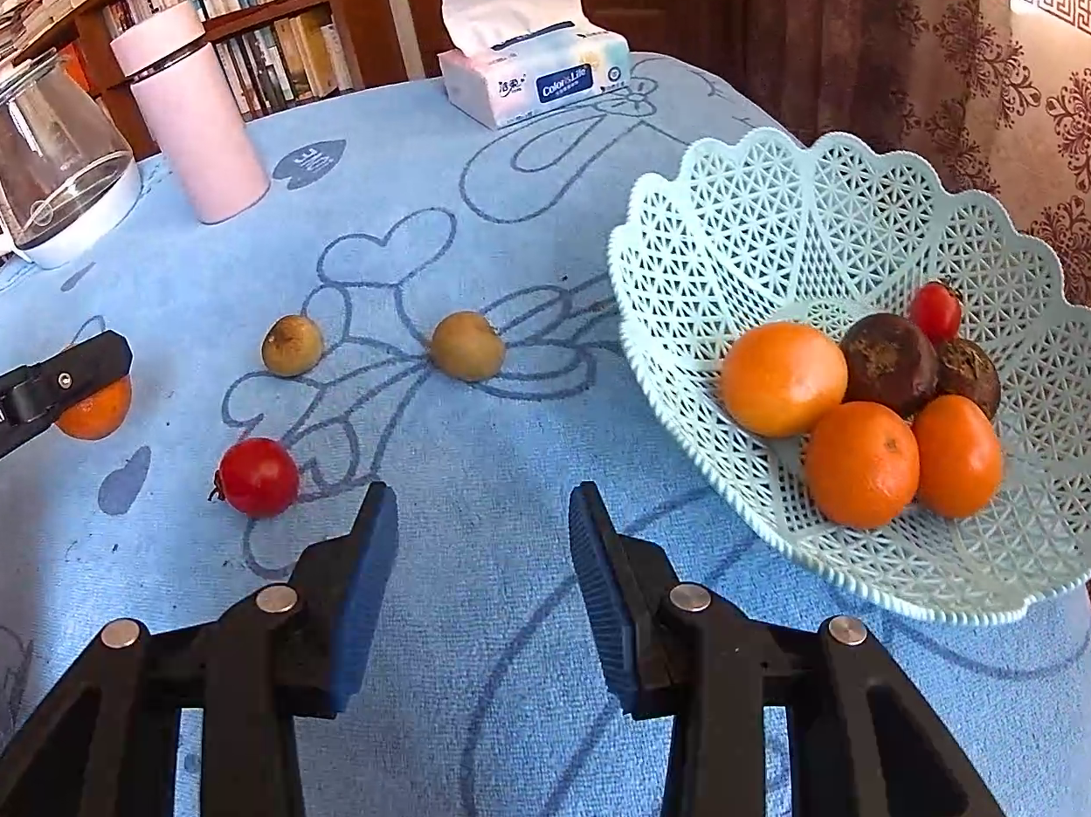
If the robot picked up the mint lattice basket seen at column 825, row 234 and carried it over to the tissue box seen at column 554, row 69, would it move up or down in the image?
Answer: Up
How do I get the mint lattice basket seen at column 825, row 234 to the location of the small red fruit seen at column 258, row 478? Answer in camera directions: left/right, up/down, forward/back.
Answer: 0.236 meters left, then 0.099 meters down, then 0.034 meters back
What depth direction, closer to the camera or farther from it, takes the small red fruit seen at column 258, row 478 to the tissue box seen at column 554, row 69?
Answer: Farther
